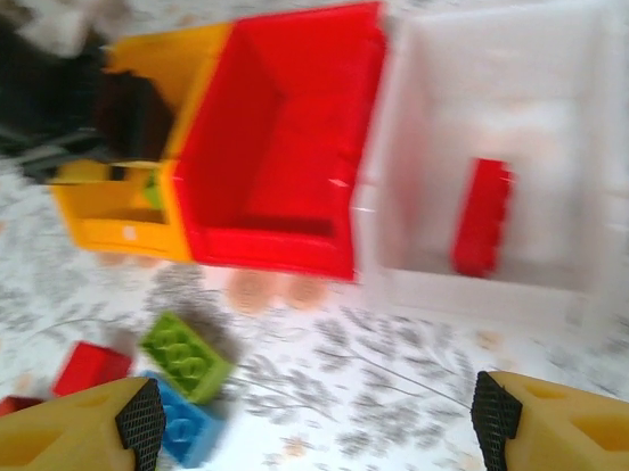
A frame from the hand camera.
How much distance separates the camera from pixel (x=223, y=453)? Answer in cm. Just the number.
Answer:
27.9
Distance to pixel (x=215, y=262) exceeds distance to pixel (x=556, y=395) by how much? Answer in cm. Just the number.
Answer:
23.4
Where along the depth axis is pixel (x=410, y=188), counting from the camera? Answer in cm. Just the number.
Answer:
28.8
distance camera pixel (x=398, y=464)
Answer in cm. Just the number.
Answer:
24.3
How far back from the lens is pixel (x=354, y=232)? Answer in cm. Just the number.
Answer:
25.4
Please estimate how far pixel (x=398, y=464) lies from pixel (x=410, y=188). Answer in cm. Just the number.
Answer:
16.3
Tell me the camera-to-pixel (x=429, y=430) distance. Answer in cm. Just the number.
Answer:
24.5
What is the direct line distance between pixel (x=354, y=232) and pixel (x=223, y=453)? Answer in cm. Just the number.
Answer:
16.1
